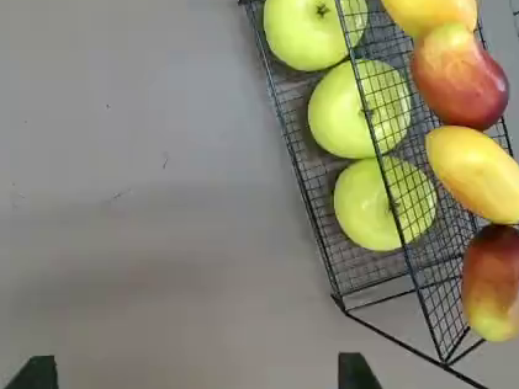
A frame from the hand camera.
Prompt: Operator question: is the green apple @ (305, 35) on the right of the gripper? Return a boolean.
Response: True

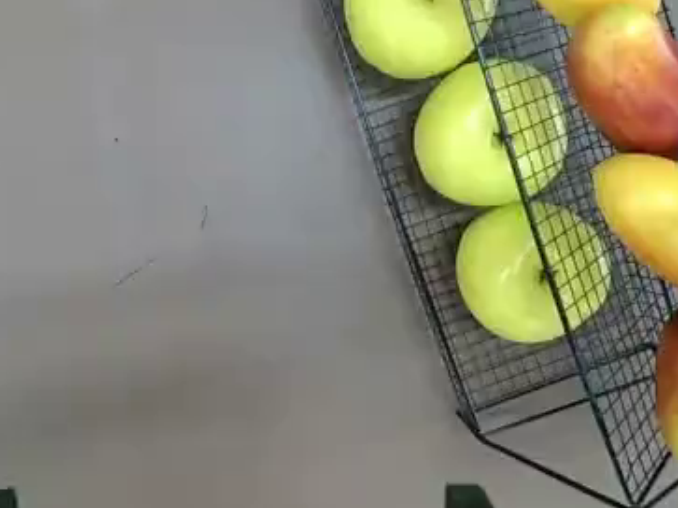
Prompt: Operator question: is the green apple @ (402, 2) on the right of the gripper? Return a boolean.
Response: True

